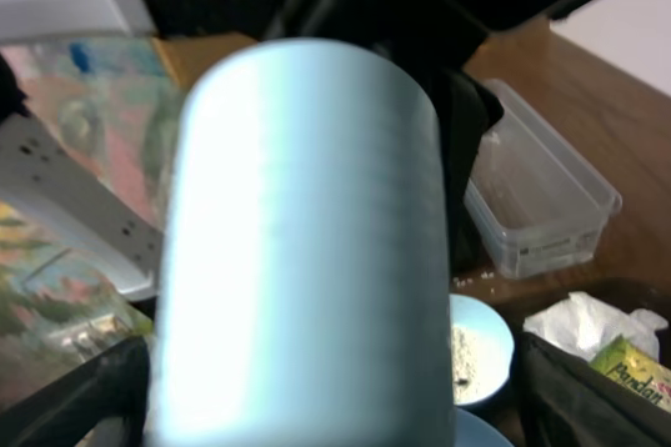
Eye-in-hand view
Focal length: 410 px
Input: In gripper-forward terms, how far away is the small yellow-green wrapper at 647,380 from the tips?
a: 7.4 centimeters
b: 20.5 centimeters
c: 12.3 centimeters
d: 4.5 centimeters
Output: b
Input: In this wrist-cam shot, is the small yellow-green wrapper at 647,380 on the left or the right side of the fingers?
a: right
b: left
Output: a
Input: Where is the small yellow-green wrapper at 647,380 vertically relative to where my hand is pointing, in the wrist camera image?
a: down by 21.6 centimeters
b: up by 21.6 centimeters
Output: a
